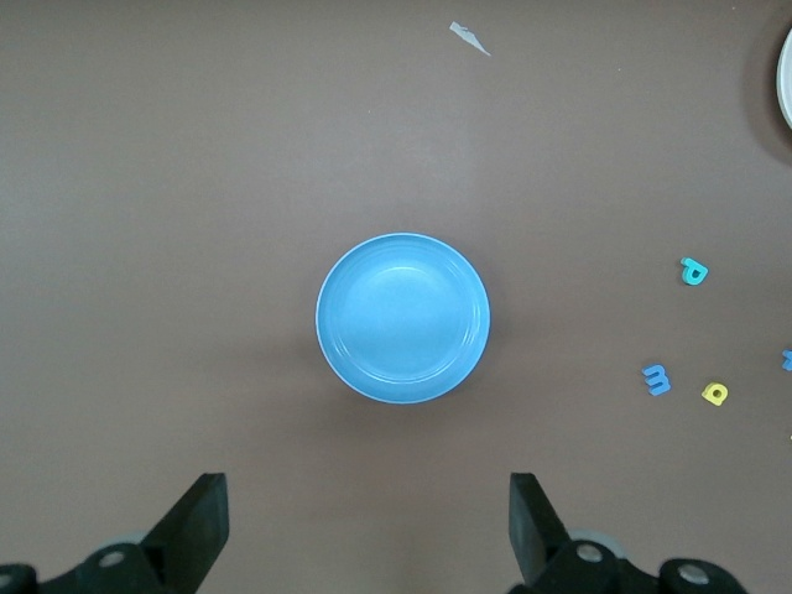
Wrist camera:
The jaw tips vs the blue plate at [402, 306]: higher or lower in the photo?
lower

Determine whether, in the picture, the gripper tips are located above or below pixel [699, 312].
below

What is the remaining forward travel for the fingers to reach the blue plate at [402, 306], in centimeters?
40.2 cm

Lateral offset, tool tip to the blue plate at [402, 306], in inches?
0.5 in to the right

